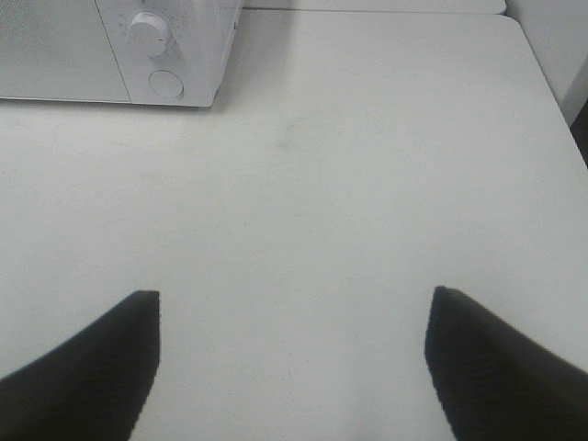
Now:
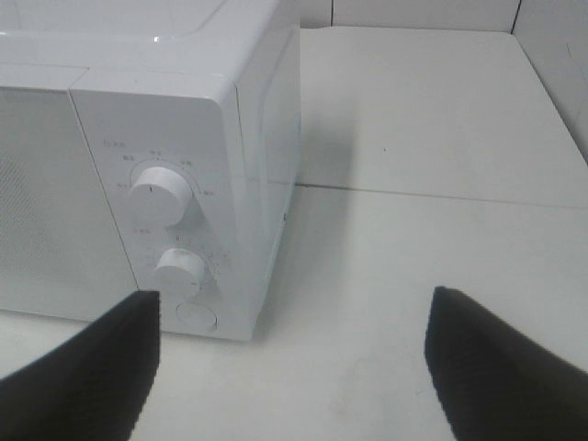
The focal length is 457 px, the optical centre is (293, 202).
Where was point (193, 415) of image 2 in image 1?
[172, 156]
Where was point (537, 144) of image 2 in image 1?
out of view
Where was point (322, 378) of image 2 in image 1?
[270, 130]
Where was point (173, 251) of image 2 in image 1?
[141, 14]
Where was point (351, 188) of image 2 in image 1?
[292, 9]
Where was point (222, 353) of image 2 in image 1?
[191, 120]
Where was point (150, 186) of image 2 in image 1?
out of view
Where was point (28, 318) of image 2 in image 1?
[26, 108]
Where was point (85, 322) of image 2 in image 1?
[75, 108]
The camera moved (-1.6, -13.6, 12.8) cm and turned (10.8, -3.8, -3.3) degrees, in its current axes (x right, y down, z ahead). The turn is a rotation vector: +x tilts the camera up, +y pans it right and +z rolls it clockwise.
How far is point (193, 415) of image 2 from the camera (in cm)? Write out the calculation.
Match in image 1: (172, 156)
Lens distortion: small
Corrected for the turn = (172, 156) rotated by (-10.8, 3.8, 3.3) degrees = (205, 237)
Shift in y = 237 − 415 = -178 px
Pixels from centre = 237 − 202 = 35 px
Depth = (focal length × move down − pixels from centre × move ahead) / shift = (457 × (-13.6) − 35 × 12.8) / (-178) = (-6215.2 − 448) / (-178) = -6663.2 / (-178) = 37.4 cm
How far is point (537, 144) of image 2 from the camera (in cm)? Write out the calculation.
Match in image 1: out of view, so can't triangulate
Depth ≈ 67.8 cm
